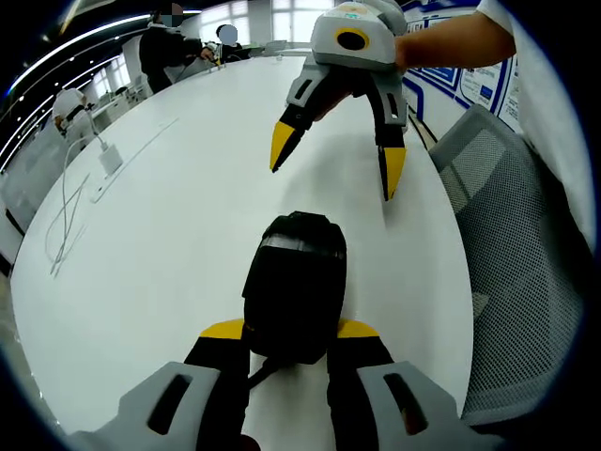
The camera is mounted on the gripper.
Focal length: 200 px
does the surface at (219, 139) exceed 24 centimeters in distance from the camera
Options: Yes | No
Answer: Yes
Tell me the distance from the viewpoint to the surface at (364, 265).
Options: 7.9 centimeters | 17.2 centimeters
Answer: 17.2 centimeters
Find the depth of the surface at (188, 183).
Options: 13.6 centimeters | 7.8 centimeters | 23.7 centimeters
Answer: 23.7 centimeters
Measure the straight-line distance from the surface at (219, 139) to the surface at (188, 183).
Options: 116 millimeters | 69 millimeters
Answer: 116 millimeters
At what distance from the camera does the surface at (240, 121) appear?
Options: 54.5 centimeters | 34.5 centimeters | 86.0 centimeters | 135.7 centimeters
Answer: 34.5 centimeters
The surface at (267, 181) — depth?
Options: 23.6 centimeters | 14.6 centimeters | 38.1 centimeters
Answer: 23.6 centimeters
